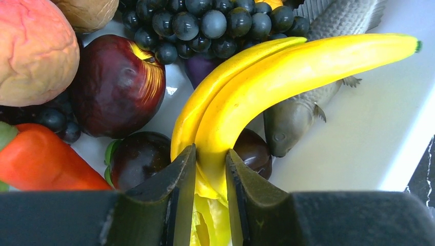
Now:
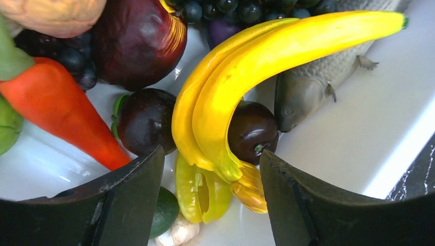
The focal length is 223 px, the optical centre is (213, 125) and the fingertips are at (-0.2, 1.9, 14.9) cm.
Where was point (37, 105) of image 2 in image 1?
[26, 173]
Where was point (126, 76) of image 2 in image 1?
[110, 129]
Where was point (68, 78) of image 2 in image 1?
[54, 139]
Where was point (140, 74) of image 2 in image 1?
[123, 126]
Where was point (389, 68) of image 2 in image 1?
[373, 84]
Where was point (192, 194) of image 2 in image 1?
[192, 233]
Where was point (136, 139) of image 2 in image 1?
[131, 188]
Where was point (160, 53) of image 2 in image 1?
[140, 102]
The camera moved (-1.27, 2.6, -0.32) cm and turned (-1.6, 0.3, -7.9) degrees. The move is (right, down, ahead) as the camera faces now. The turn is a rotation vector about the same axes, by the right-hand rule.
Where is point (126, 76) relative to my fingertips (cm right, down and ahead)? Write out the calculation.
Same point in image 1: (110, 129)
Lens distortion: small
Without the rotation = (110, 129) rotated by (1.6, -0.3, 7.9) degrees = (109, 108)
Shift in y = 108 − 76 = 32 px
Pixels from centre = 108 − 125 = -17 px
Depth = (focal length × move down − pixels from centre × move ahead) ÷ shift = (223 × 2.6 − (-17) × (-0.32)) ÷ 32 = (579.8 − 5.44) ÷ 32 = 574.36 ÷ 32 = 17.9 cm
Right of the camera = (x − centre x) × depth ÷ focal length = (126 − 213) × 17.9 ÷ 223 = -7.0 cm
Down from the camera = (y − centre y) × depth ÷ focal length = (76 − 125) × 17.9 ÷ 223 = -3.9 cm
From the fingertips = (right, down, depth) − fingertips = (-7.0, -3.9, 17.9) − (-0.2, 1.9, 14.9) = (-6.8, -5.8, 3.0) cm
If I closed now, would that point be between the fingertips? no
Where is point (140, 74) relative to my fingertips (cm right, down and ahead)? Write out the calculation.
Same point in image 1: (123, 126)
Lens distortion: small
Without the rotation = (123, 126) rotated by (1.6, -0.3, 7.9) degrees = (123, 107)
Shift in y = 107 − 74 = 33 px
Pixels from centre = 107 − 125 = -18 px
Depth = (focal length × move down − pixels from centre × move ahead) ÷ shift = (223 × 2.6 − (-18) × (-0.32)) ÷ 33 = (579.8 − 5.76) ÷ 33 = 574.04 ÷ 33 = 17.4 cm
Right of the camera = (x − centre x) × depth ÷ focal length = (140 − 213) × 17.4 ÷ 223 = -5.7 cm
Down from the camera = (y − centre y) × depth ÷ focal length = (74 − 125) × 17.4 ÷ 223 = -4.0 cm
From the fingertips = (right, down, depth) − fingertips = (-5.7, -4.0, 17.4) − (-0.2, 1.9, 14.9) = (-5.5, -5.9, 2.5) cm
If I closed now, would that point be between the fingertips? no
